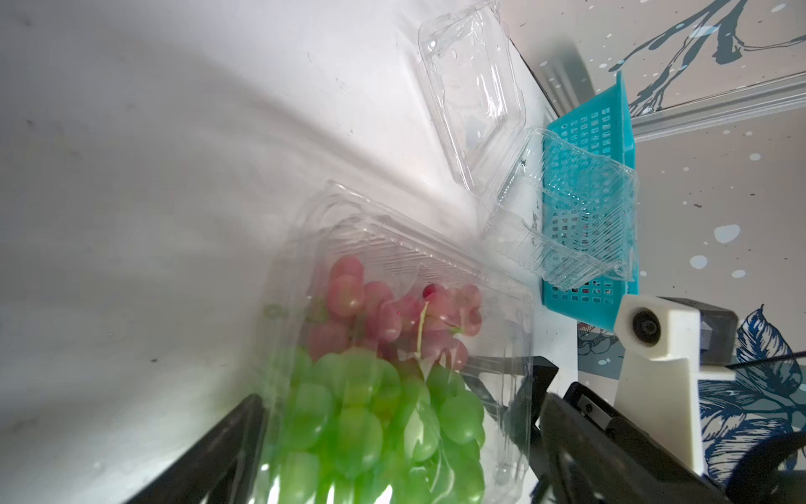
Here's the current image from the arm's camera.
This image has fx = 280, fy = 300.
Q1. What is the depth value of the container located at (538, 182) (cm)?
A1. around 44.2 cm

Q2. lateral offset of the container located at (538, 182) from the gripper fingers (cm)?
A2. 21.5 cm right

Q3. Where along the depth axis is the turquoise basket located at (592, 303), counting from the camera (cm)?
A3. around 38.3 cm

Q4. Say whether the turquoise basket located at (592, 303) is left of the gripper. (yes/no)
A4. no

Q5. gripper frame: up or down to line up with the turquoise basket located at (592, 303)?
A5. down

